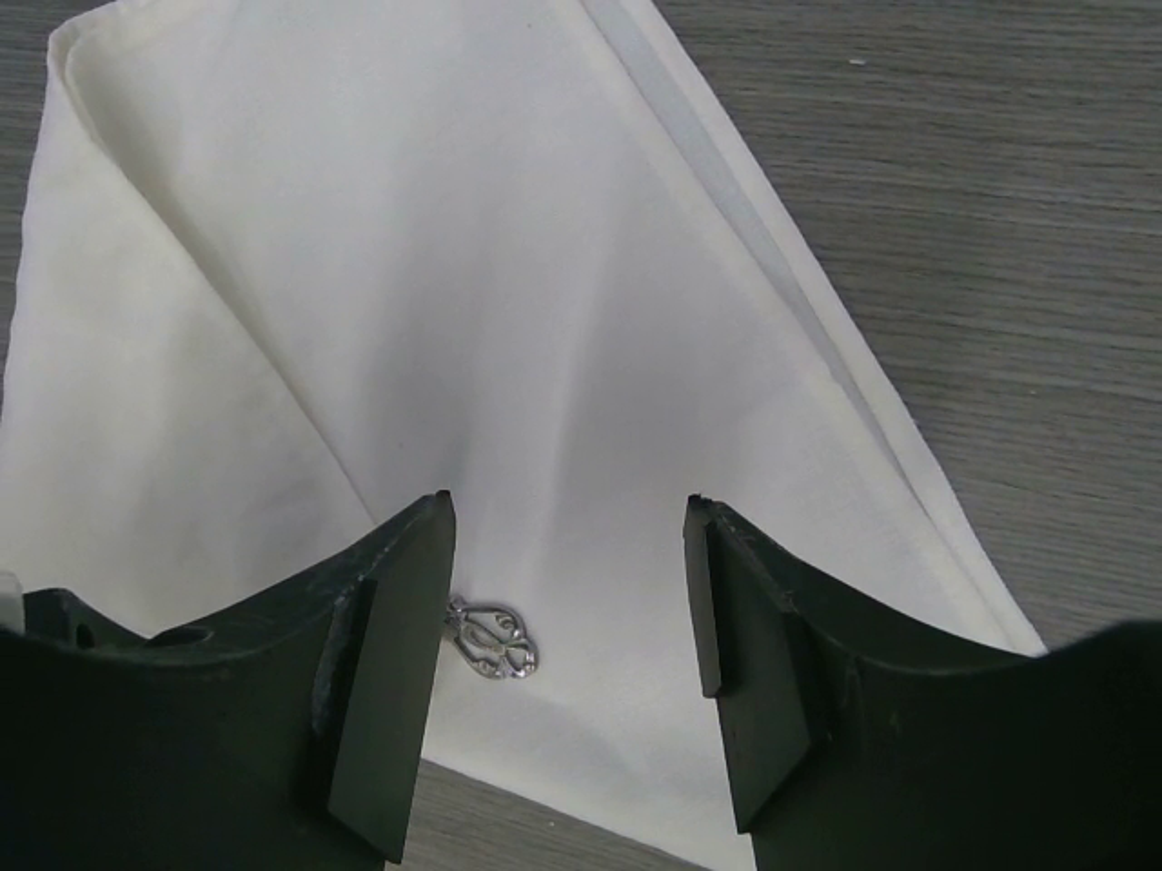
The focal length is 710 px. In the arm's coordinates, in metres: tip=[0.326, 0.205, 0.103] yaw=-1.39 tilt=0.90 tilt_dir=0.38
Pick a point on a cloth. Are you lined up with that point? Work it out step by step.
Cloth: at (365, 254)
Going straight down, the gripper lands at: (639, 491)
Error right in the picture: about -0.097 m
Error up in the picture: about 0.081 m
Picture right, in the arm's axes = (cos(yaw), sin(yaw)) = (cos(-1.39), sin(-1.39)) = (0.180, -0.984)
Picture up, in the arm's axes = (-sin(yaw), cos(yaw)) = (0.984, 0.180)
Move = error right * picture right + error up * picture up = -0.097 * (0.180, -0.984) + 0.081 * (0.984, 0.180) = (0.062, 0.110) m
New position = tip + move = (0.326, 0.205) + (0.062, 0.110) = (0.388, 0.315) m
Distance to move = sqrt(0.062^2 + 0.110^2) = 0.126 m
Lined up (within 0.02 m)? 0.126 >= 0.02, so no
